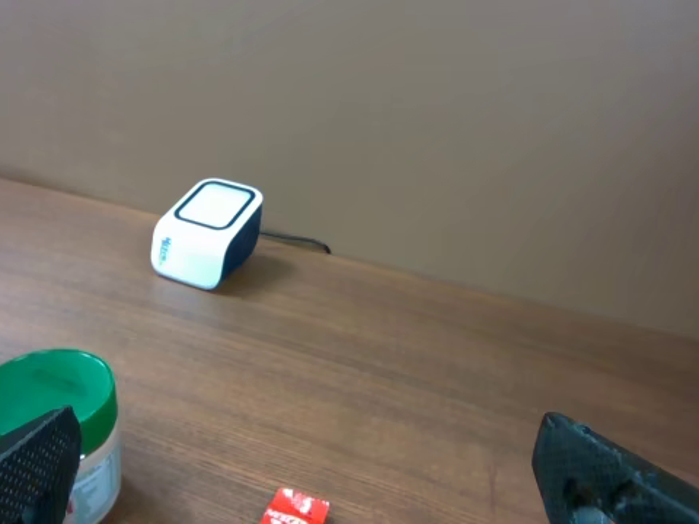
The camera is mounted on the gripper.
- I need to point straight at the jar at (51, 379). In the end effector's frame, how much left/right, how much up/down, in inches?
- Move 5.3 in to the left and 3.5 in down.
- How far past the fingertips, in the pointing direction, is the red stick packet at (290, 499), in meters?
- 0.130 m.
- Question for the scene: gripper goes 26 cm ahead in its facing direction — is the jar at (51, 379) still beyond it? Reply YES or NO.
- NO
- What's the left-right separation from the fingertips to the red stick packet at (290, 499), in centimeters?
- Close to 1.1 cm to the left.
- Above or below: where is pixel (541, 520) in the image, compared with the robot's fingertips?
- In the image, pixel (541, 520) is below the robot's fingertips.
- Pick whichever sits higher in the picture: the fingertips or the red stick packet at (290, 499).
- The fingertips are higher in the picture.
